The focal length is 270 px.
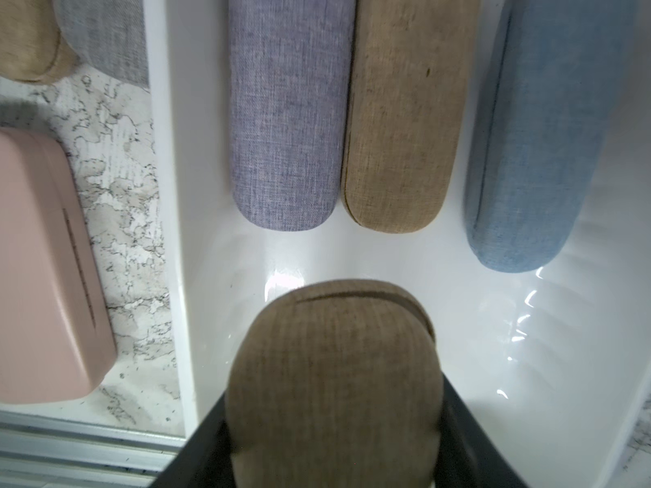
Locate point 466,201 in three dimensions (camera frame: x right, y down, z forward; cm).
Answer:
(9.5, -2.6, 17.8)

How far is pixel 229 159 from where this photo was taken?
0.15 m

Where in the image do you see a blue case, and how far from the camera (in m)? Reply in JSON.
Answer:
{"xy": [544, 149], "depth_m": 0.141}

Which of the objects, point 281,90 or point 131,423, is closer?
point 281,90

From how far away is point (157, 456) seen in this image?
0.797 feet

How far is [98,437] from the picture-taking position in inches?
9.37

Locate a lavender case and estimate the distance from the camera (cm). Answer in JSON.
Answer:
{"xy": [285, 126], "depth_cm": 13.6}

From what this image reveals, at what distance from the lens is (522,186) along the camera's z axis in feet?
0.48

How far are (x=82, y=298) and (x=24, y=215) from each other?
0.05 m

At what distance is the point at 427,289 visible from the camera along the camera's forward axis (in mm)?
200

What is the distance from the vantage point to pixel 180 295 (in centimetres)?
12.4

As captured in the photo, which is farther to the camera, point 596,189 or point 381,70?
point 596,189

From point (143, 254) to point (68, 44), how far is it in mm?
114

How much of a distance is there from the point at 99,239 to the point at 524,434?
1.058ft

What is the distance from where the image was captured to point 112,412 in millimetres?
230

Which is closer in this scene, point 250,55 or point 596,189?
point 250,55

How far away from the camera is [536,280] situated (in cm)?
18.8

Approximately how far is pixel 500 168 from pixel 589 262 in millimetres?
79

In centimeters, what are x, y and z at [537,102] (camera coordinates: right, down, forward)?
(11.2, -6.9, 13.7)
